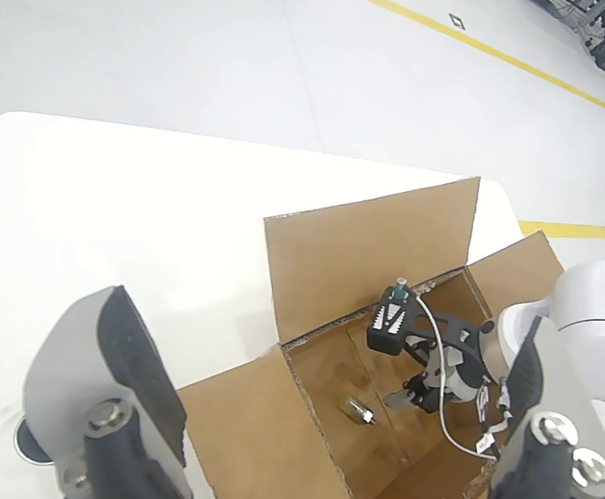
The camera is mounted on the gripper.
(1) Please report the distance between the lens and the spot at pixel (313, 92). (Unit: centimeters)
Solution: Estimated at 183.0 cm.
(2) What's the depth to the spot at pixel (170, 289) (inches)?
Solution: Looks like 19.9 in.
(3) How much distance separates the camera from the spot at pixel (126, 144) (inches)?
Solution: It's 22.7 in away.
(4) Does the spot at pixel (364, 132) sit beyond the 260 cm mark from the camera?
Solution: no
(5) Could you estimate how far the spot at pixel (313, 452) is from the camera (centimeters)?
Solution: Around 31.6 cm.
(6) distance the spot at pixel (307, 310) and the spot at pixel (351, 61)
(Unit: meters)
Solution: 2.002 m
